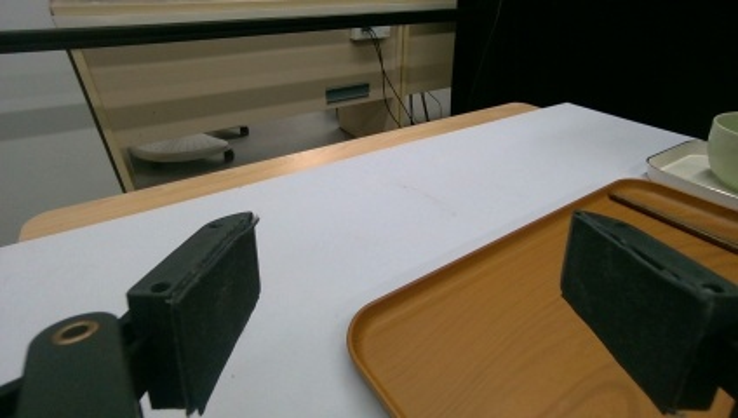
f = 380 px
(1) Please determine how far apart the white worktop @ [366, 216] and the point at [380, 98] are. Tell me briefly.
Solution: That's roughly 1.389 metres.
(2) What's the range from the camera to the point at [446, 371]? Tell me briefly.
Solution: 0.217 metres from the camera.
